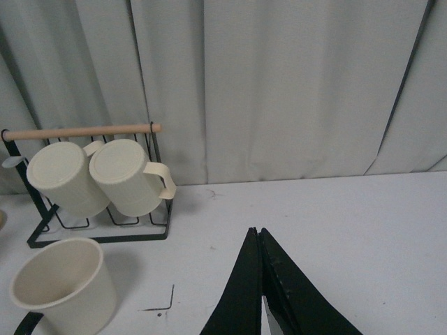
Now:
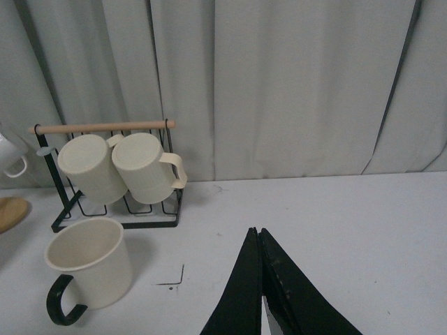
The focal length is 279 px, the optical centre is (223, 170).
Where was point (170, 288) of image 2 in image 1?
[159, 314]
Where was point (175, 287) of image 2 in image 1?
[164, 313]
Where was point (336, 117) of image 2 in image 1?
[339, 116]
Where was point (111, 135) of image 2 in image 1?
[91, 140]
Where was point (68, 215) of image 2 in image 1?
[46, 228]
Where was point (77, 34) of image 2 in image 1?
[45, 26]
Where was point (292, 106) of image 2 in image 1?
[291, 105]
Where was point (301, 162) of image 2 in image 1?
[300, 164]
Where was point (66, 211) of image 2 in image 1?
[43, 224]
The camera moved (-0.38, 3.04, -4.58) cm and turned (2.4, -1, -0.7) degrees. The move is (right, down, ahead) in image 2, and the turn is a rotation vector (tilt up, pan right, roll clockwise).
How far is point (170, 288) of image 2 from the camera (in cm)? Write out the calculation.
In image 1: (159, 314)
Lens distortion: small
Without the rotation = (159, 314) rotated by (-2.4, 1, 0.7) degrees = (161, 328)
Disparity in y = 328 - 288 = 40 px
Pixels from centre = 328 - 170 = 158 px
Depth = (focal length × move down - pixels from centre × move ahead) / disparity = (279 × 3.04 - 158 × (-4.58)) / 40 = (848.16 - (-723.64)) / 40 = 1571.8 / 40 = 39.3 cm
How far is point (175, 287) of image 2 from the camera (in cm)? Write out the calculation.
In image 1: (164, 313)
Lens distortion: small
Without the rotation = (164, 313) rotated by (-2.4, 1, 0.7) degrees = (166, 327)
Disparity in y = 327 - 287 = 40 px
Pixels from centre = 327 - 170 = 157 px
Depth = (focal length × move down - pixels from centre × move ahead) / disparity = (279 × 3.04 - 157 × (-4.58)) / 40 = (848.16 - (-719.06)) / 40 = 1567.22 / 40 = 39.2 cm
